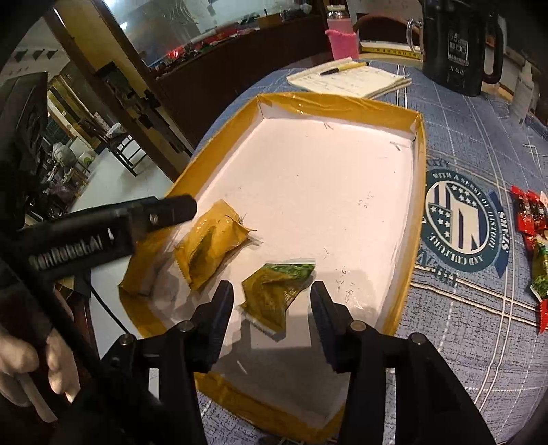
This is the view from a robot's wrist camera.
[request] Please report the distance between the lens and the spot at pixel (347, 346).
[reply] About 7.1 centimeters.
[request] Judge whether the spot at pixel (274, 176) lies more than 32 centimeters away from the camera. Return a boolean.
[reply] False
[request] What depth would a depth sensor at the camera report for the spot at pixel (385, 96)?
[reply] About 25.8 centimeters.
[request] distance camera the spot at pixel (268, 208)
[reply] About 20.9 centimeters.
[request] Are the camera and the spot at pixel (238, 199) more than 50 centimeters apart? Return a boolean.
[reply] False
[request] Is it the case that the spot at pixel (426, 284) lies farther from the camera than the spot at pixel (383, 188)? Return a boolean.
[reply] False
